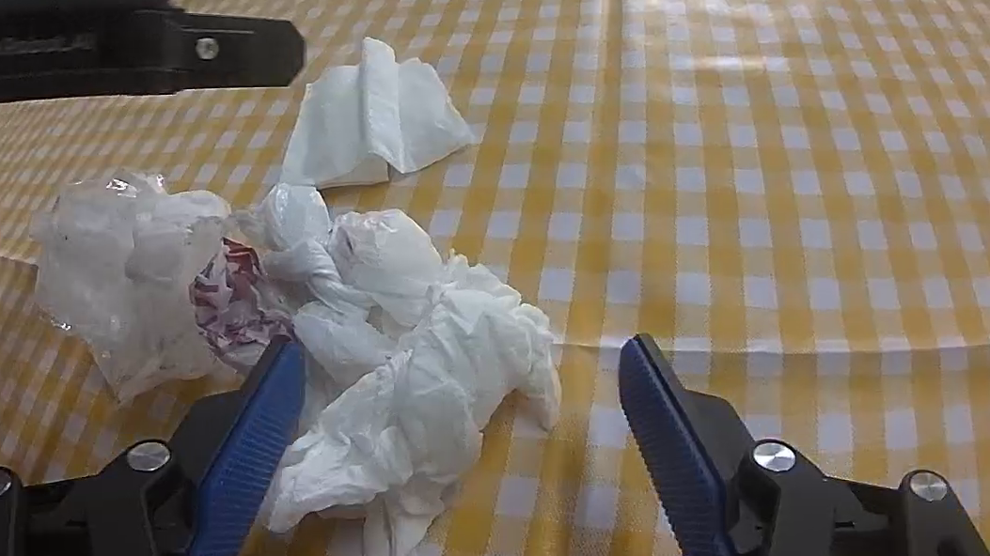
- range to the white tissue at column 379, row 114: 22.8cm
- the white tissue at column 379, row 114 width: 7.5cm
